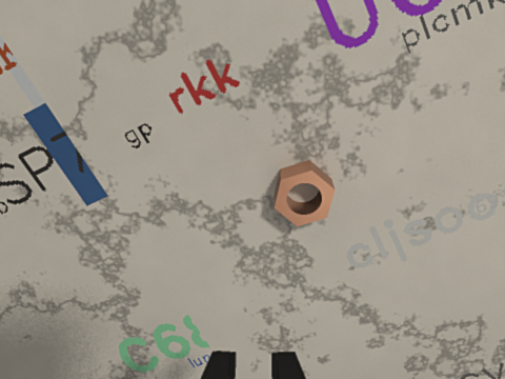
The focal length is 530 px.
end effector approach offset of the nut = 7 centimetres
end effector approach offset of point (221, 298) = 8 centimetres
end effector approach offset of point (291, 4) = 7 centimetres
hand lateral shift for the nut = right: 2 centimetres
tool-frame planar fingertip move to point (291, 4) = right: 1 centimetre; up: 8 centimetres
